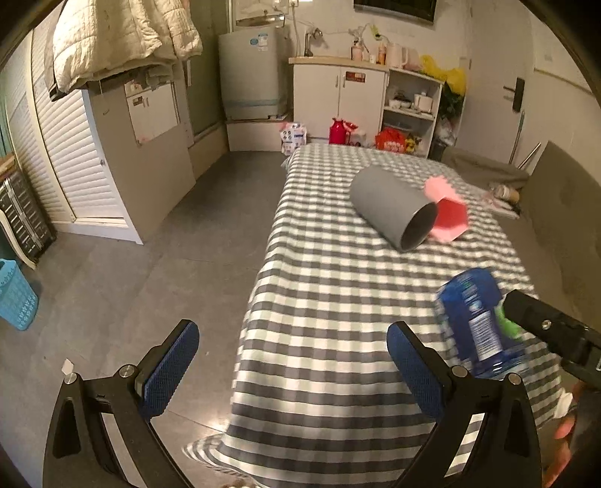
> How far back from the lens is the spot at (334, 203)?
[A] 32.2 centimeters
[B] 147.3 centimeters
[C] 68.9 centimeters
[A] 32.2 centimeters
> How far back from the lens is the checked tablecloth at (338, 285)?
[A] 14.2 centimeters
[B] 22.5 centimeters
[B] 22.5 centimeters
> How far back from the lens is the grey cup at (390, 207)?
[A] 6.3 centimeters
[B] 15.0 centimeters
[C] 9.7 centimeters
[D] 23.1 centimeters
[D] 23.1 centimeters
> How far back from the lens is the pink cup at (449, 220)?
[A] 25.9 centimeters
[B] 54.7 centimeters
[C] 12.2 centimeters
[A] 25.9 centimeters
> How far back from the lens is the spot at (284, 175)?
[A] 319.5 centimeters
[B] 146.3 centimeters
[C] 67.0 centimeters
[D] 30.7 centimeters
[B] 146.3 centimeters
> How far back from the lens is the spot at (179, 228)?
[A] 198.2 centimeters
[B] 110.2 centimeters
[B] 110.2 centimeters
